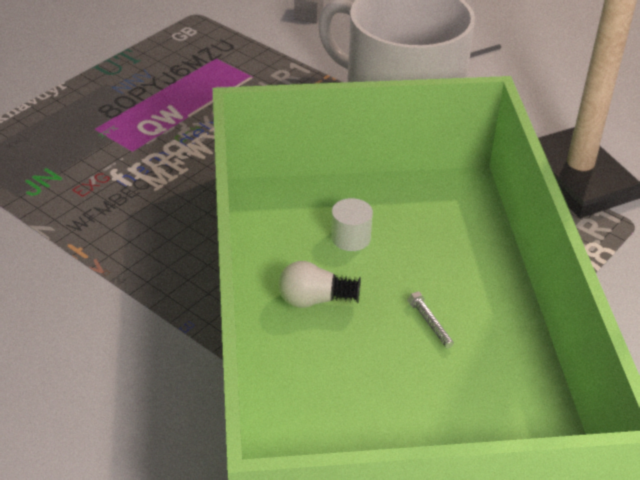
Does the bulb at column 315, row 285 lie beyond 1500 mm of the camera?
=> No.
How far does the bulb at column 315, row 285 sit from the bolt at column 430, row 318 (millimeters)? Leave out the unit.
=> 72
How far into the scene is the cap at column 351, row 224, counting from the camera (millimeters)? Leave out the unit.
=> 640
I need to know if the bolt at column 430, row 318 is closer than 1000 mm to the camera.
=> Yes.
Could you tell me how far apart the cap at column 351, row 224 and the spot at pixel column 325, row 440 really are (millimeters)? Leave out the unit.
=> 153
